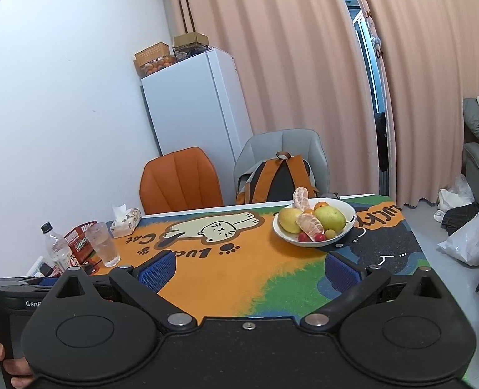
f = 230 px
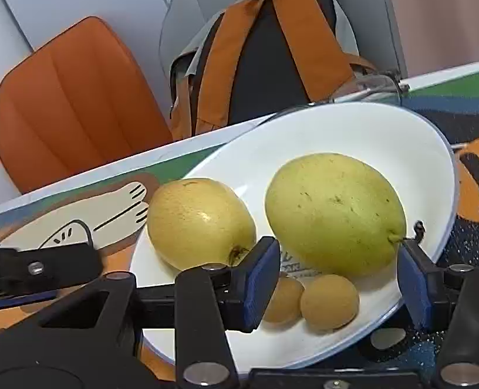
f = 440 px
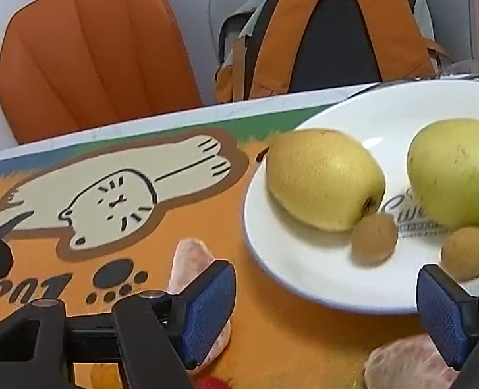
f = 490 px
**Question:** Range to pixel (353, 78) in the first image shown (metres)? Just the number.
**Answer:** 1.39

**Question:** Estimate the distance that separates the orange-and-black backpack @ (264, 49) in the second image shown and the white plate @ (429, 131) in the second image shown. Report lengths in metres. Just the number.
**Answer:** 0.46

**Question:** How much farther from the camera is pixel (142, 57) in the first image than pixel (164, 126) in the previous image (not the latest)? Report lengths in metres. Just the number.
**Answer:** 0.17

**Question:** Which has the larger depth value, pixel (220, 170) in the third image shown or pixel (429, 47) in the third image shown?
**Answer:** pixel (429, 47) in the third image shown

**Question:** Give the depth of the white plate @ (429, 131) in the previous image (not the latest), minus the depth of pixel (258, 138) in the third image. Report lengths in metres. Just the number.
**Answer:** -0.22

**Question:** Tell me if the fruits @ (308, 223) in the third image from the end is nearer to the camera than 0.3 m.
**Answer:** No

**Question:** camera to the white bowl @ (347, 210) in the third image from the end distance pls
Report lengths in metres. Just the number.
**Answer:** 0.54

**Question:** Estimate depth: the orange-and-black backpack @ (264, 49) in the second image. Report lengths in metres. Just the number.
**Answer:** 0.65

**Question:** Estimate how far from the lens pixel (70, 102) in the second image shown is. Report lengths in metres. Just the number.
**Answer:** 1.11

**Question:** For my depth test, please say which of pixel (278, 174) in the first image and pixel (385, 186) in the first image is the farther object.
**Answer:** pixel (385, 186) in the first image

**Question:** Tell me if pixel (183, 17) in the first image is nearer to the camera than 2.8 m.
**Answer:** Yes

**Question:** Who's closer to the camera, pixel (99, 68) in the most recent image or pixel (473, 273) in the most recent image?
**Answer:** pixel (473, 273) in the most recent image

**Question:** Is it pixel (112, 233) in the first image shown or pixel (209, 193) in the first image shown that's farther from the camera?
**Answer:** pixel (209, 193) in the first image shown

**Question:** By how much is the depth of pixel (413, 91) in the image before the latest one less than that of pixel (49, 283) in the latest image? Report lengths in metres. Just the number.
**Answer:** 0.05

